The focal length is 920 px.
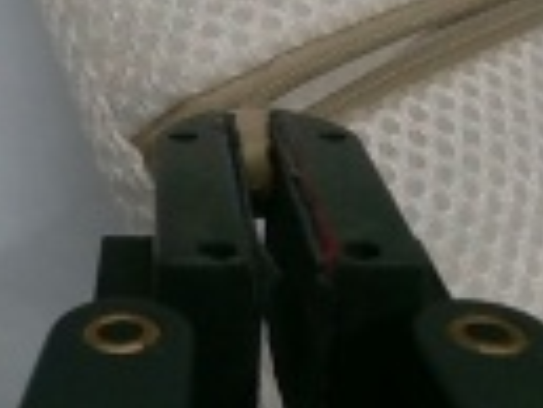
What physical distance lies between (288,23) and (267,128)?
1.71 inches

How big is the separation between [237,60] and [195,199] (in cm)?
6.3

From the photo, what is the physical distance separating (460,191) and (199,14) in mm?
51

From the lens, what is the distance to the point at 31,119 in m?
0.157

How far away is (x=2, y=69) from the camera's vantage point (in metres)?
0.160

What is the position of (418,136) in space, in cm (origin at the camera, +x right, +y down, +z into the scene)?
(2.4, -1.1, 15.3)

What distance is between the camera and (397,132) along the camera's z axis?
0.153 meters

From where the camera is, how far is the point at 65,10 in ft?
0.502

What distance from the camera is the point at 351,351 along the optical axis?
0.264ft

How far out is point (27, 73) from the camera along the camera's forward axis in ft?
0.528

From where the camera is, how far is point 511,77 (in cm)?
17.1

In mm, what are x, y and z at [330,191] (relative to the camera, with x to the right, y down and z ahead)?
(6, -1, 92)

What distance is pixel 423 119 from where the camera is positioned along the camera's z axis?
0.514ft

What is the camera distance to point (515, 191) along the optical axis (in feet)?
0.512

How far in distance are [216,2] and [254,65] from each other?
0.043 feet

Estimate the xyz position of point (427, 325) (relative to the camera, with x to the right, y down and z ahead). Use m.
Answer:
(0.012, 0.010, 0.076)
